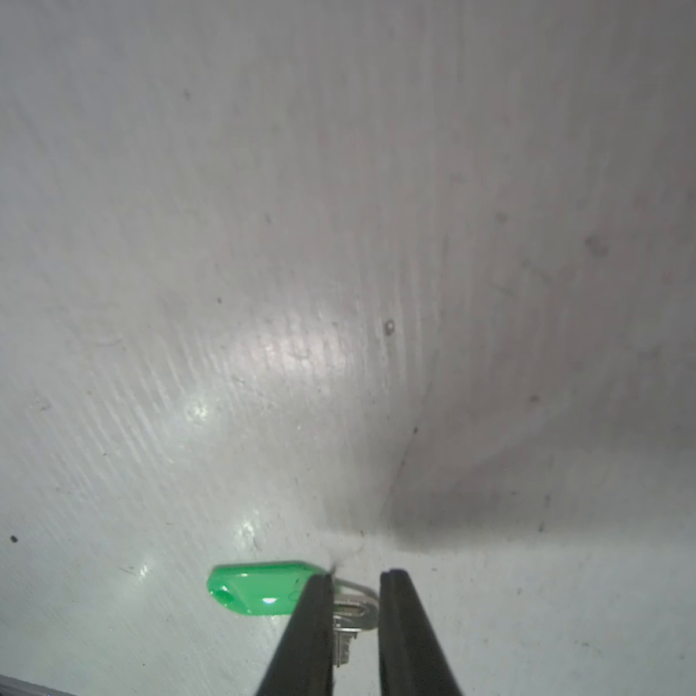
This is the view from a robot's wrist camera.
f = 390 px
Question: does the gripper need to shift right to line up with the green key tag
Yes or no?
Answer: no

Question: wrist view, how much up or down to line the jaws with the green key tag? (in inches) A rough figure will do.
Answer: down by 1 in

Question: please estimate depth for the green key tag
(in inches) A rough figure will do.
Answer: about 5 in

